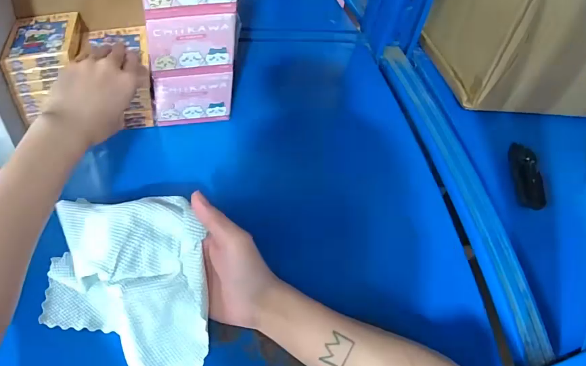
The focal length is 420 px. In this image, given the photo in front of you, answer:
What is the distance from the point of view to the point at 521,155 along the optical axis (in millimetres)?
578

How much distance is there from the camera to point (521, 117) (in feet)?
2.08

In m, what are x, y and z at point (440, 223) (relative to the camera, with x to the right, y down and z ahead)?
(0.183, 0.049, 0.491)

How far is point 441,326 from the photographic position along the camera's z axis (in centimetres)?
40.4

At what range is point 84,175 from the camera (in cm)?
45.2

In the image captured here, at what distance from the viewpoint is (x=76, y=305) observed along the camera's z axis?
346 mm

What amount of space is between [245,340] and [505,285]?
0.31 m

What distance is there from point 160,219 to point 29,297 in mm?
160

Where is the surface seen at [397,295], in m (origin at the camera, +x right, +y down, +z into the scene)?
(0.111, 0.116, 0.416)

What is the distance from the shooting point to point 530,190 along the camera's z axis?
1.777ft

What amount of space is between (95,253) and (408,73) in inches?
21.56

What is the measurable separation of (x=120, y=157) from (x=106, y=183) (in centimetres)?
3.9

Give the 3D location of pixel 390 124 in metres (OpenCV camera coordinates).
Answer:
(0.140, -0.083, 0.579)

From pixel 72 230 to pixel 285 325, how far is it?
220 millimetres

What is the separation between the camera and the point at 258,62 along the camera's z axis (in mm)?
617

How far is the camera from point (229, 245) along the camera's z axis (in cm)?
34.5

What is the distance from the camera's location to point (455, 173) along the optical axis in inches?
21.37
